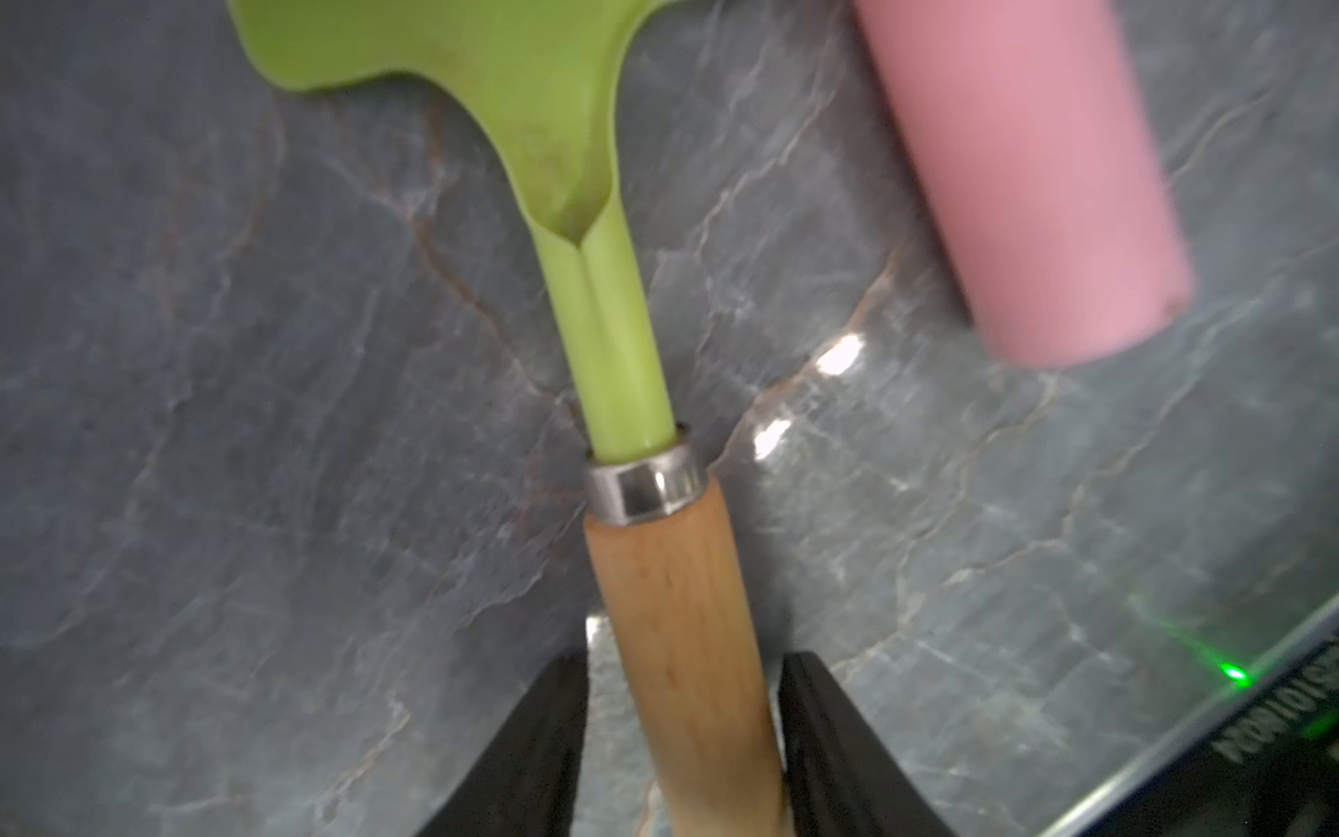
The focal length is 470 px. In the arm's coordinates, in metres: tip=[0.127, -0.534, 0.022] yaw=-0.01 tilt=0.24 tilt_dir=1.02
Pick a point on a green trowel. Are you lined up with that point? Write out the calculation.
Green trowel: at (527, 59)
Going straight down, the gripper lands at: (674, 669)
Offset right in the image ~ -0.021 m
Offset up in the image ~ 0.101 m
Image right, in the arm's axes = (cos(yaw), sin(yaw)) = (cos(-0.01), sin(-0.01)) = (1.000, -0.010)
Image up, in the arm's axes = (-sin(yaw), cos(yaw)) = (0.010, 1.000)
Move = offset right * image right + offset up * image up = -0.021 * (1.000, -0.010) + 0.101 * (0.010, 1.000) = (-0.020, 0.101) m
Goal = tip + move = (0.127, -0.534) + (-0.020, 0.101) = (0.107, -0.433) m
Length of the move = sqrt((-0.020)**2 + 0.101**2) = 0.103 m
Lined up (within 0.02 m)? 0.103 >= 0.02, so no
